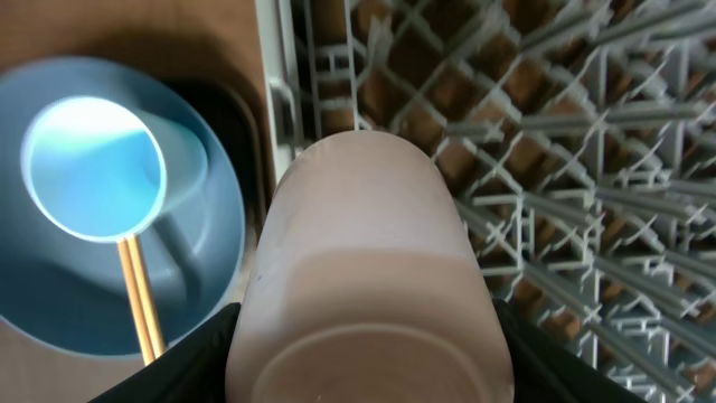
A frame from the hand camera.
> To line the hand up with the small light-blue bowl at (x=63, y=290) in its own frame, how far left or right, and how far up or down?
22.6 centimeters to the left / 10.8 centimeters down
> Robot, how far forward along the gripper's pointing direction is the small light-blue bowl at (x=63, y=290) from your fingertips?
Around 15.0 centimeters
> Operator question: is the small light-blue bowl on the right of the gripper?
Nope
